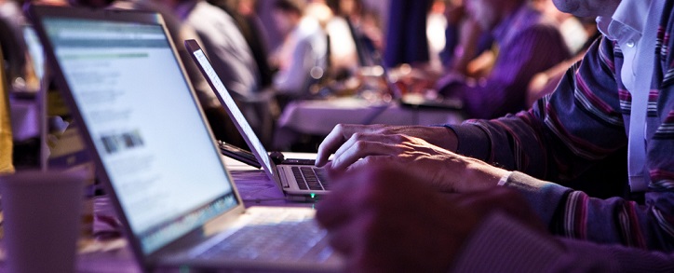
(1) From the camera, how far is the laptop keyboard at (274,240)? Use a full sentence.
Solution: From where the picture was taken, the laptop keyboard at (274,240) is about 3.3 ft away.
(2) Depth to the laptop lid at (138,121), please. Use a full sentence.
Solution: Relative to the camera, the laptop lid at (138,121) sits at a depth of 3.3 ft.
(3) Tell me if the point at (123,115) is farther away than the laptop at (276,172).
Solution: Nope.
(4) Tell me how far into the scene the point at (4,153) sits, measured from the camera. Use a full sentence.
Solution: The point at (4,153) has a depth from the camera of 4.7 ft.
(5) Guess how far the point at (496,140) is from the lens. Use a full sentence.
Solution: The distance between the camera and the point at (496,140) comes out to 5.1 ft.
(6) what depth is the point at (491,132) at
Use a full sentence.
Solution: The point at (491,132) lies at roughly 5.1 ft from the camera.
(7) How far off is the laptop lid at (138,121) from the laptop at (276,172)? Use a full sentence.
Solution: A string stretched from the laptop at (276,172) to the laptop lid at (138,121) would measure 1.5 ft.
